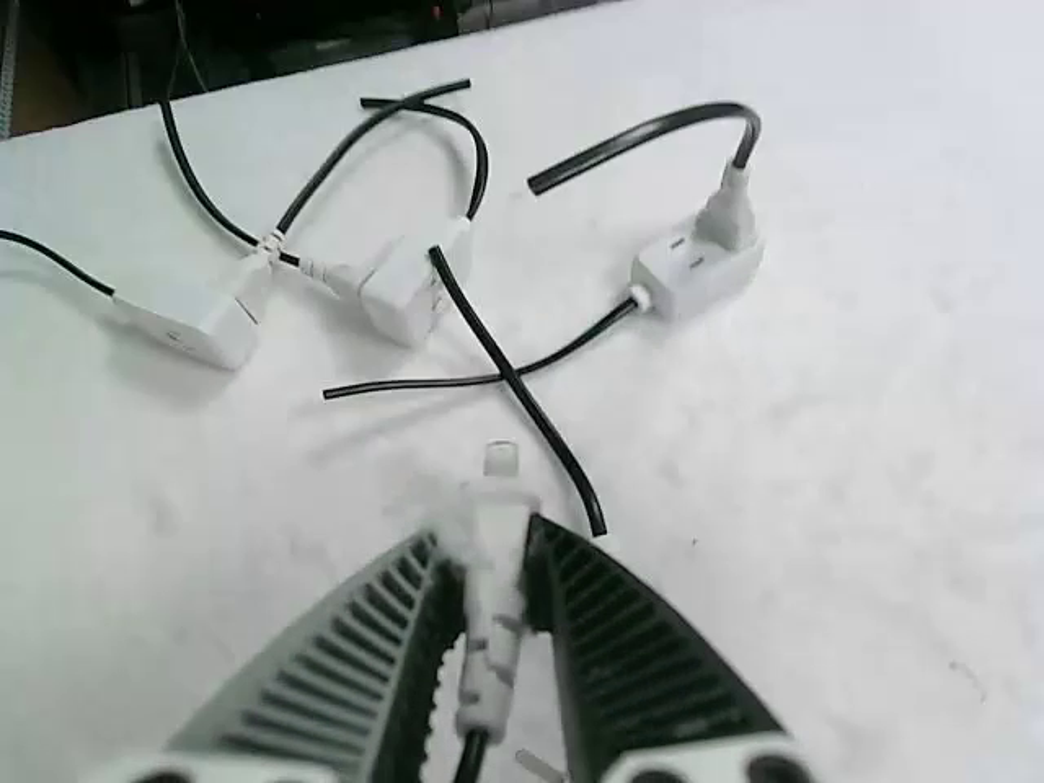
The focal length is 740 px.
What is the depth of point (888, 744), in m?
0.217
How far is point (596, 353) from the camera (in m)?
0.269
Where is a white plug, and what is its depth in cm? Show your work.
Position in the image: (705, 261)
Endpoints: (652, 308), (751, 211)
Size in pixels = √((751 − 652)² + (308 − 211)²) = 139 px
Physical size ≈ 4.7 cm
Depth = focal length × physical size / size in pixels = 740 × 4.7 / 139 = 25.0 cm
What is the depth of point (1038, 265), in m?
0.278
